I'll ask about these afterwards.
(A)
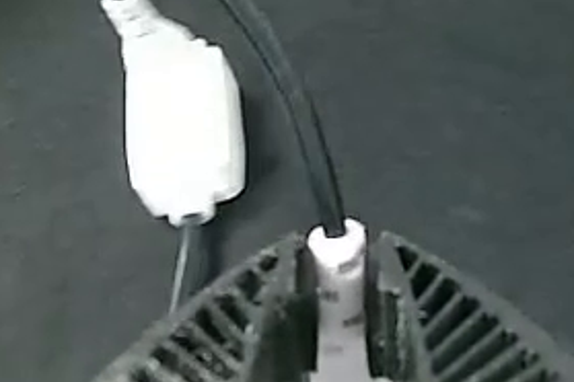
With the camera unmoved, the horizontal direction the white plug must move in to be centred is right.
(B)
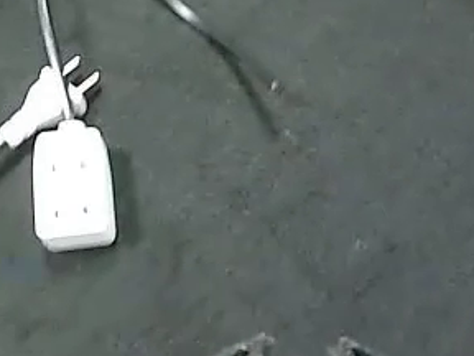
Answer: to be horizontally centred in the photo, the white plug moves right.
